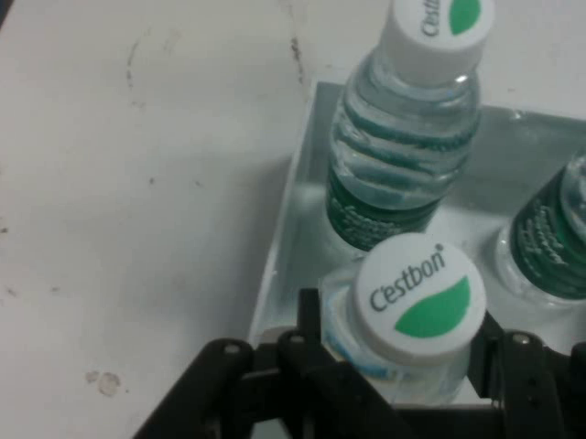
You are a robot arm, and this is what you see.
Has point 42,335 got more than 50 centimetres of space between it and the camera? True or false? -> False
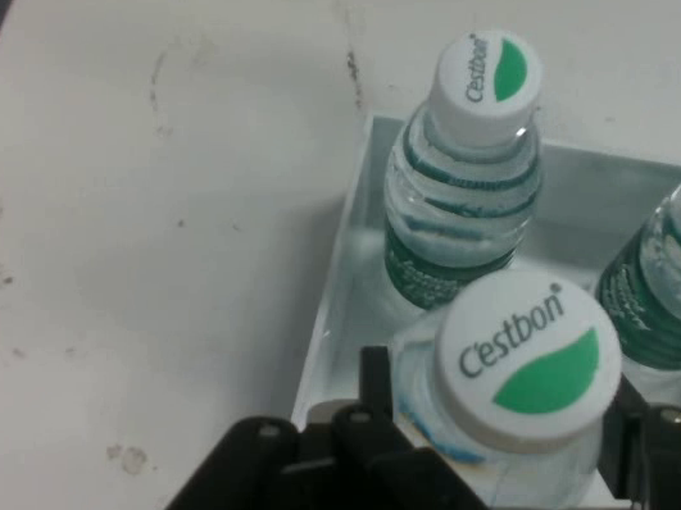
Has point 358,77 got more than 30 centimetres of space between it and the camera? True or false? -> True
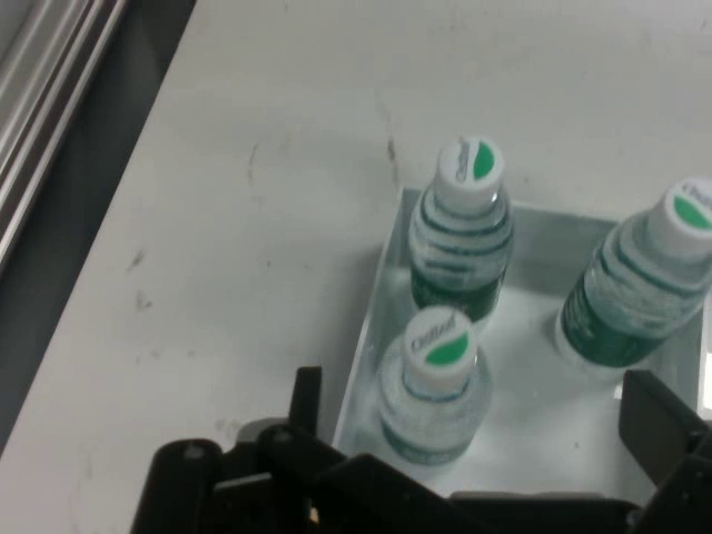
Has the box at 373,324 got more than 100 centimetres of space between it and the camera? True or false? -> False
